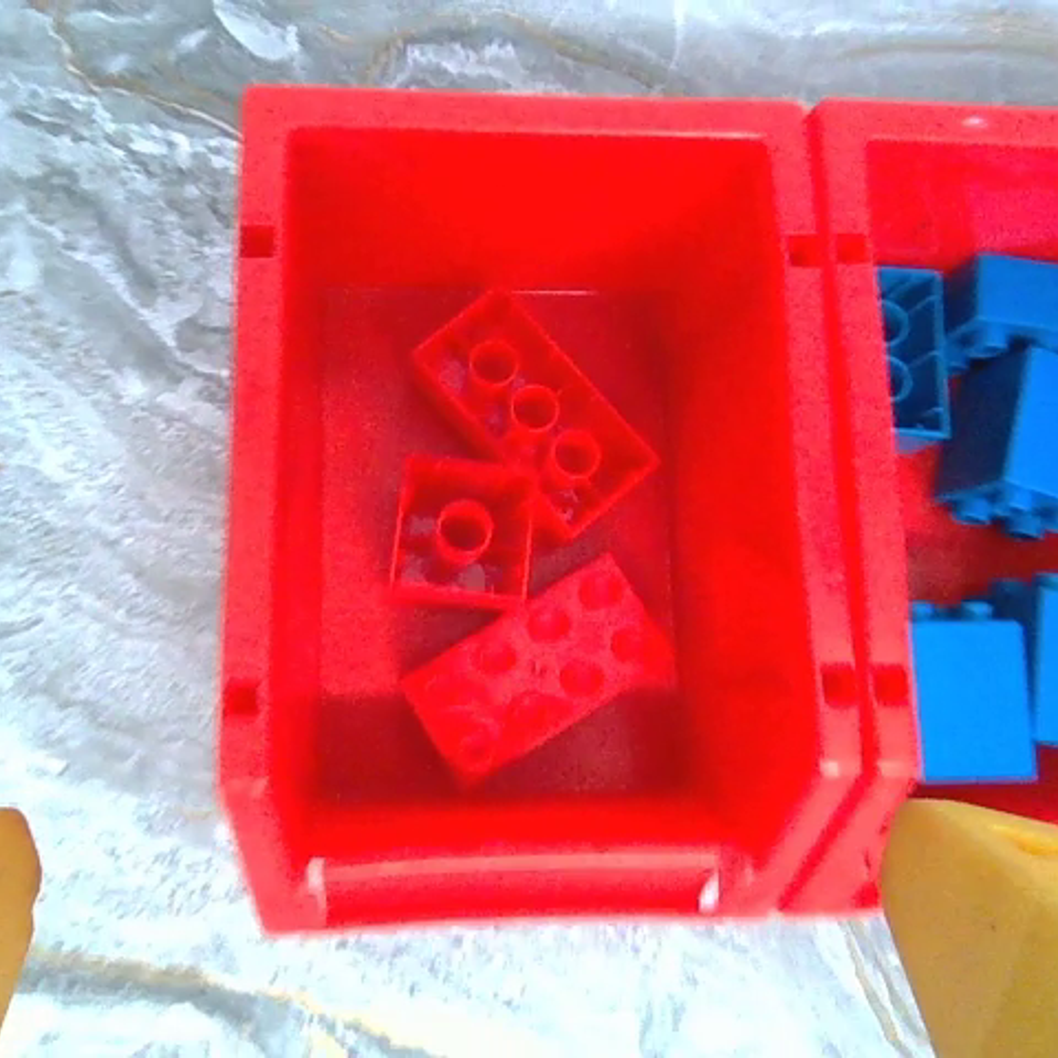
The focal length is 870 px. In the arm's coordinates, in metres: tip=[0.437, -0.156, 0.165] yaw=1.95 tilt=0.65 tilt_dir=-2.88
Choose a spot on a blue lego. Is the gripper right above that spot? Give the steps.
Blue lego: at (968, 655)
Spot straight below the gripper: (409, 764)
Gap right in the picture ≈ 0.136 m
Gap up in the picture ≈ 0.026 m
Picture right, in the arm's axes = (cos(yaw), sin(yaw)) = (cos(1.95), sin(1.95)) = (-0.370, 0.929)
Picture up, in the arm's axes = (-sin(yaw), cos(yaw)) = (-0.929, -0.370)
Move = gap right × picture right + gap up × picture up = 0.136 × (-0.370, 0.929) + 0.026 × (-0.929, -0.370) = (-0.074, 0.117) m
Target = tip + move = (0.437, -0.156) + (-0.074, 0.117) = (0.363, -0.039) m
Length of the move = √((-0.074)² + 0.117²) = 0.138 m
Lined up (within 0.02 m)? 0.138 ≥ 0.02, so no
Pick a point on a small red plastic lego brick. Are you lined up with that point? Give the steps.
Small red plastic lego brick: at (580, 644)
Spot straight below the gripper: (409, 764)
Gap right in the picture ≈ 0.042 m
Gap up in the picture ≈ 0.031 m
Picture right, in the arm's axes = (cos(yaw), sin(yaw)) = (cos(1.95), sin(1.95)) = (-0.370, 0.929)
Picture up, in the arm's axes = (-sin(yaw), cos(yaw)) = (-0.929, -0.370)
Move = gap right × picture right + gap up × picture up = 0.042 × (-0.370, 0.929) + 0.031 × (-0.929, -0.370) = (-0.044, 0.028) m
Target = tip + move = (0.437, -0.156) + (-0.044, 0.028) = (0.393, -0.128) m
Length of the move = √((-0.044)² + 0.028²) = 0.052 m
Lined up (within 0.02 m)? 0.052 ≥ 0.02, so no
